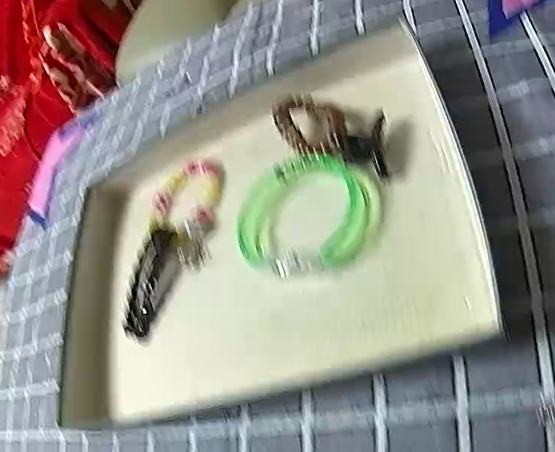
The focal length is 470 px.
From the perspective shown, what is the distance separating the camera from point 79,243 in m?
0.363

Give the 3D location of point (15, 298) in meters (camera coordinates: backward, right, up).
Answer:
(-0.471, -0.304, -0.064)

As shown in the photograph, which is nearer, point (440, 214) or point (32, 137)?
point (440, 214)

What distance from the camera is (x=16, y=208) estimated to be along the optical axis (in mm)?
1321

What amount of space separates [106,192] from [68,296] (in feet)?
0.335

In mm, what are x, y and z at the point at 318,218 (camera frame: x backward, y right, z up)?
(-267, 23, 5)

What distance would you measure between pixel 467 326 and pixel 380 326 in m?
0.043

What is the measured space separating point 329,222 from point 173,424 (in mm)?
155

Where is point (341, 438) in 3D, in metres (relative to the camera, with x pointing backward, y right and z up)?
(-0.203, 0.029, -0.101)

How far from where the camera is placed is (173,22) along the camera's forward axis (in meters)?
0.732

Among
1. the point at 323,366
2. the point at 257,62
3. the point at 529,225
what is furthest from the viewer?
the point at 257,62

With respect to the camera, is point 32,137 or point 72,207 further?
point 32,137

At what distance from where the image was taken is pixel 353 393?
0.211 m

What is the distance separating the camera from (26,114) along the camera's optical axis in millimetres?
1114

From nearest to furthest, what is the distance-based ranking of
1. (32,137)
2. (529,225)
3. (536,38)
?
(529,225), (536,38), (32,137)

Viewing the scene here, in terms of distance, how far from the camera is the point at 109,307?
0.347m

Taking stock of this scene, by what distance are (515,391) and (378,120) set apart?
16.5 centimetres

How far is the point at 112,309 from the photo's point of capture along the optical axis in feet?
1.126

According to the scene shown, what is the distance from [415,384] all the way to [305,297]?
0.078 meters

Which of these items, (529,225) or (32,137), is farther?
(32,137)

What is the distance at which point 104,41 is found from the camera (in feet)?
2.898

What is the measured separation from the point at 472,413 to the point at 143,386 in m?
0.211

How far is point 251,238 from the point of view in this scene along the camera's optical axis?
10.97 inches
